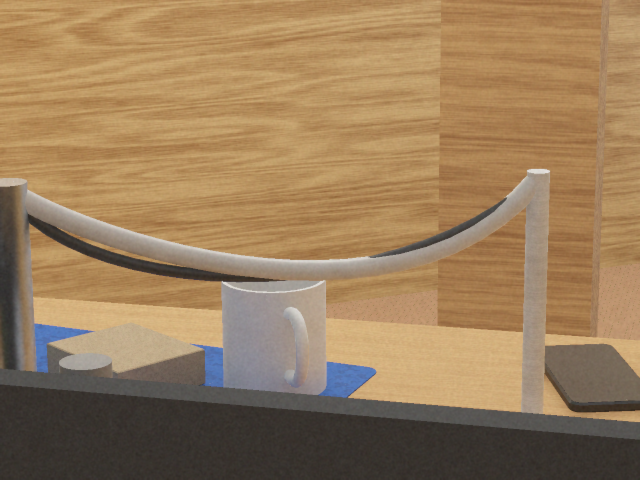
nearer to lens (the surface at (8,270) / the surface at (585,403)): surface at (8,270)
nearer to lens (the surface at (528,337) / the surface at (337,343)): surface at (528,337)
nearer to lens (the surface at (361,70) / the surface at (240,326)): surface at (240,326)
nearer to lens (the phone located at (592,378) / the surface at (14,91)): phone located at (592,378)
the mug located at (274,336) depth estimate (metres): 1.27
